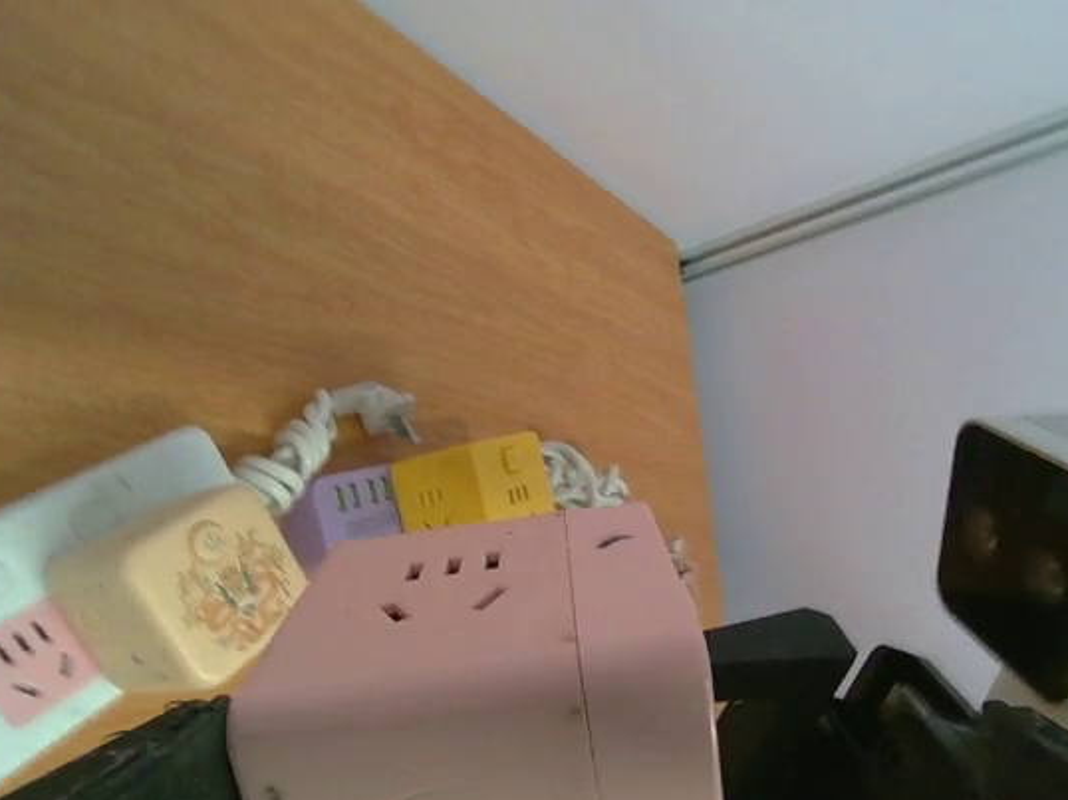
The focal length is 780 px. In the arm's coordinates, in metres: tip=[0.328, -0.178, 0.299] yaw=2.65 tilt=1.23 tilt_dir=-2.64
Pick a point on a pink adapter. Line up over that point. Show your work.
Pink adapter: at (473, 739)
Spot straight below the gripper: (606, 745)
Error right in the picture: about -0.013 m
Error up in the picture: about 0.000 m
Picture right, in the arm's axes = (cos(yaw), sin(yaw)) = (cos(2.65), sin(2.65)) = (-0.882, 0.472)
Picture up, in the arm's axes = (-sin(yaw), cos(yaw)) = (-0.472, -0.882)
Move = error right * picture right + error up * picture up = -0.013 * (-0.882, 0.472) + 0.000 * (-0.472, -0.882) = (0.011, -0.006) m
Target = tip + move = (0.328, -0.178) + (0.011, -0.006) = (0.339, -0.184) m
Length of the move = sqrt(0.011^2 + (-0.006)^2) = 0.013 m
Lined up already (within 0.02 m)? 0.013 < 0.02, so yes
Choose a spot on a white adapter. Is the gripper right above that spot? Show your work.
White adapter: at (40, 685)
Spot straight below the gripper: (606, 745)
Error right in the picture: about 0.033 m (measured parallel to the ground, though from here the point appears left of the landing spot)
Error up in the picture: about 0.036 m
Picture right, in the arm's axes = (cos(yaw), sin(yaw)) = (cos(2.65), sin(2.65)) = (-0.882, 0.472)
Picture up, in the arm's axes = (-sin(yaw), cos(yaw)) = (-0.472, -0.882)
Move = error right * picture right + error up * picture up = 0.033 * (-0.882, 0.472) + 0.036 * (-0.472, -0.882) = (-0.046, -0.016) m
Target = tip + move = (0.328, -0.178) + (-0.046, -0.016) = (0.282, -0.194) m
Length of the move = sqrt((-0.046)^2 + (-0.016)^2) = 0.049 m
Lined up (within 0.02 m)? 0.049 >= 0.02, so no
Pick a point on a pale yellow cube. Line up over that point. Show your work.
Pale yellow cube: at (177, 596)
Spot straight below the gripper: (606, 745)
Error right in the picture: about 0.043 m (measured parallel to the ground, though from here the point appears left of the landing spot)
Error up in the picture: about 0.060 m
Picture right, in the arm's axes = (cos(yaw), sin(yaw)) = (cos(2.65), sin(2.65)) = (-0.882, 0.472)
Picture up, in the arm's axes = (-sin(yaw), cos(yaw)) = (-0.472, -0.882)
Move = error right * picture right + error up * picture up = 0.043 * (-0.882, 0.472) + 0.060 * (-0.472, -0.882) = (-0.066, -0.033) m
Target = tip + move = (0.328, -0.178) + (-0.066, -0.033) = (0.262, -0.211) m
Length of the move = sqrt((-0.066)^2 + (-0.033)^2) = 0.074 m
Lined up already (within 0.02 m)? 0.074 >= 0.02, so no
